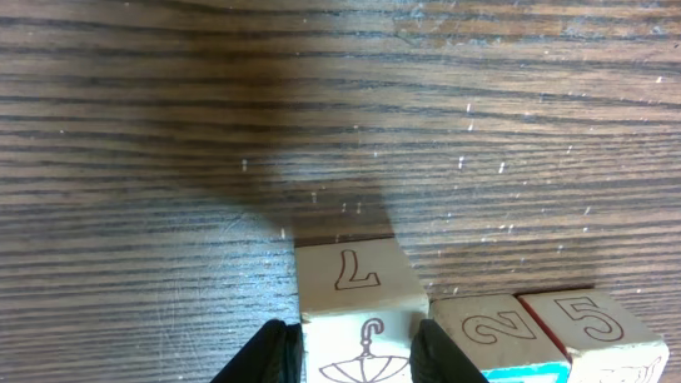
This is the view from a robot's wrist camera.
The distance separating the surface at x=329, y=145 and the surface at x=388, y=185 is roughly 0.8 inches.
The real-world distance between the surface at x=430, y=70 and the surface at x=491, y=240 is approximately 2.3 inches.
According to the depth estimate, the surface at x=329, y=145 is 4.2 inches from the camera.
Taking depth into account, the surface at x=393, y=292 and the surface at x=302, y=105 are 2.0 inches apart.
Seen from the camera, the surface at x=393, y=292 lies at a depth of 3.7 inches.
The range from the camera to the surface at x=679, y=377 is 6.6 inches.
